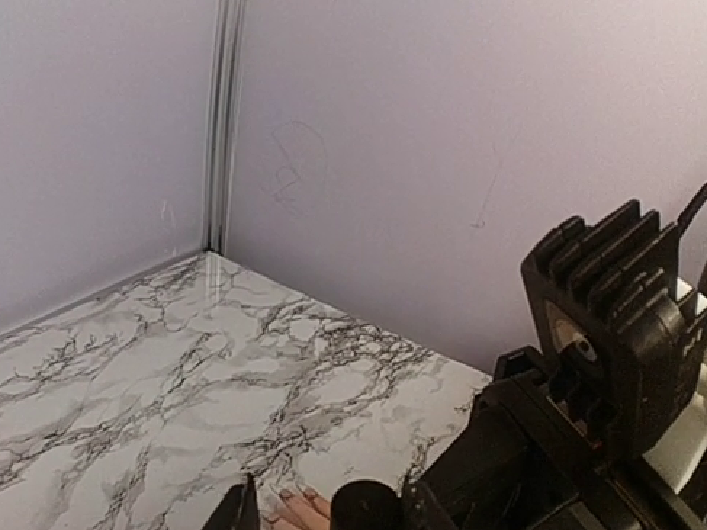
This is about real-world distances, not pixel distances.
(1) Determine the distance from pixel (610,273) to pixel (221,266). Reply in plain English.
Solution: About 75.8 cm, straight-line.
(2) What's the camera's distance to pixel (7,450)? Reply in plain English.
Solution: Its depth is about 37.7 cm.
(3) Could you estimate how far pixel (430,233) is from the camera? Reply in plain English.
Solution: Roughly 68.0 cm.
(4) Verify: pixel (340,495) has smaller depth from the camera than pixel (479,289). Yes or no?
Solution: yes
